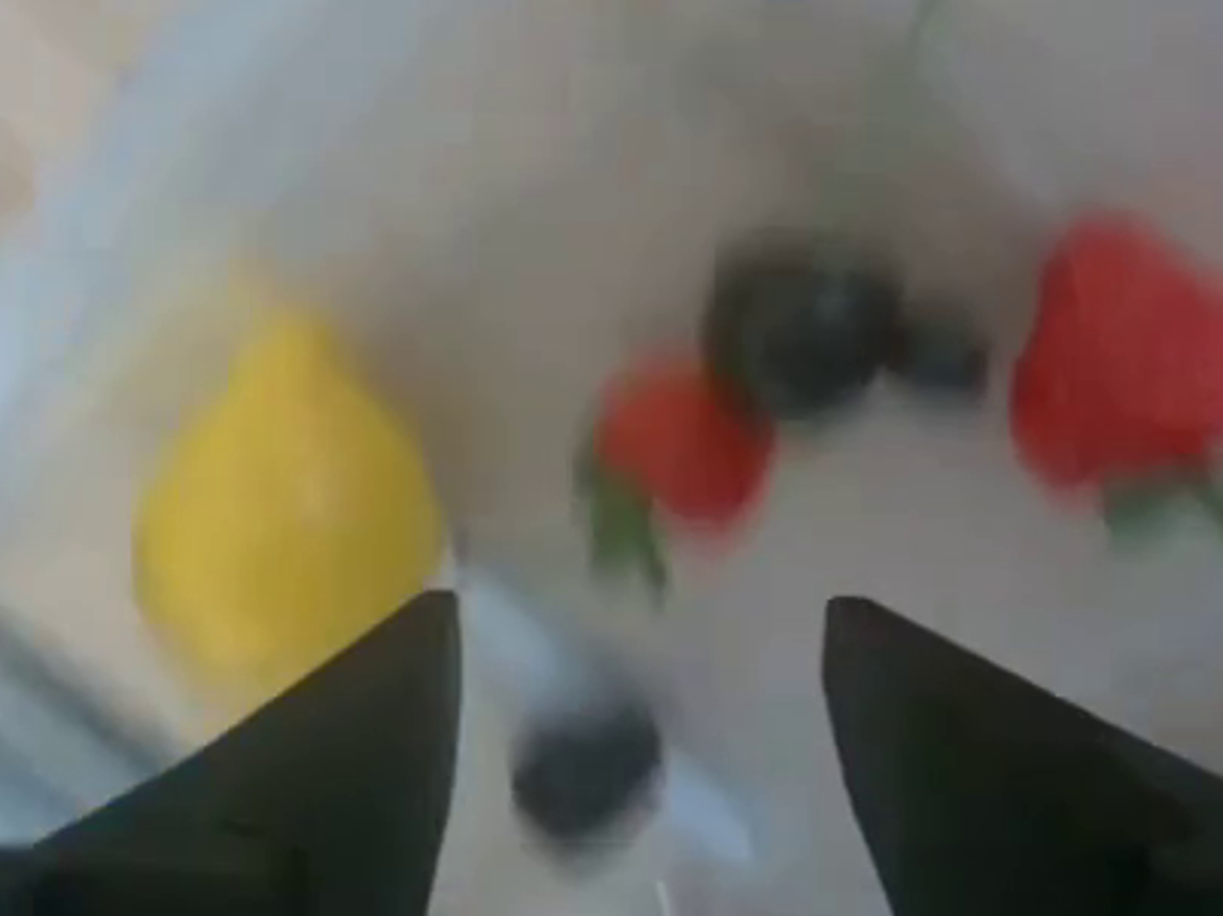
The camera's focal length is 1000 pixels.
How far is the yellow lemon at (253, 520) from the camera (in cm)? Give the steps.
Real size ≈ 4.4 cm
Endpoints: (141, 606), (393, 414)
Size in the image = √((393 − 141)² + (606 − 414)²) = 317 px
Distance from the camera = focal length × real size ÷ size in the image = 1000 × 4.4 ÷ 317 = 13.9 cm
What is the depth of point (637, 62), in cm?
13.0
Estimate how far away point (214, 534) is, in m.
0.135
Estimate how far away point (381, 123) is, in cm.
14.0
